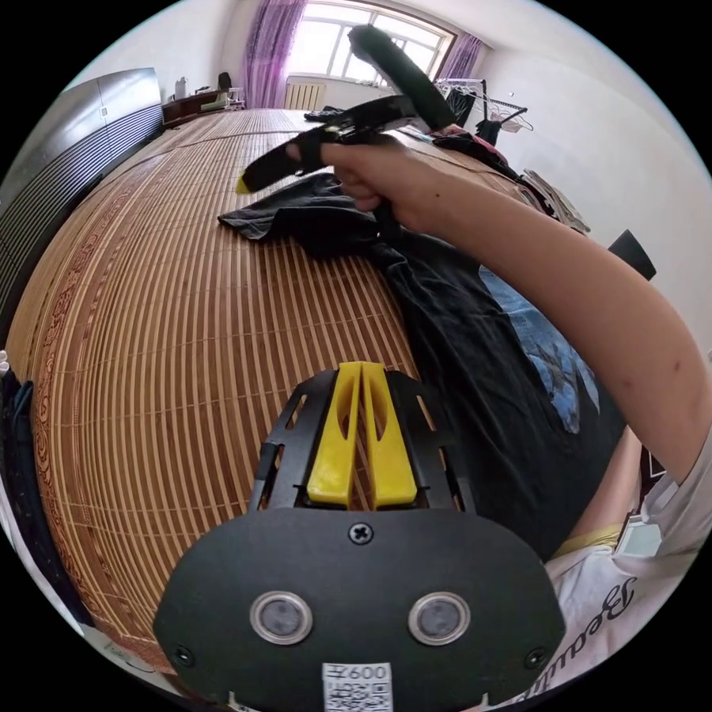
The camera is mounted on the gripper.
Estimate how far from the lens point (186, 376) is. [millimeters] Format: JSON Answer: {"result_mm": 168}
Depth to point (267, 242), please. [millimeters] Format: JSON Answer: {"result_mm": 259}
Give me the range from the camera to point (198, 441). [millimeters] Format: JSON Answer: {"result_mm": 150}
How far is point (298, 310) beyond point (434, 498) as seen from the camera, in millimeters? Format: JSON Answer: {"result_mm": 169}
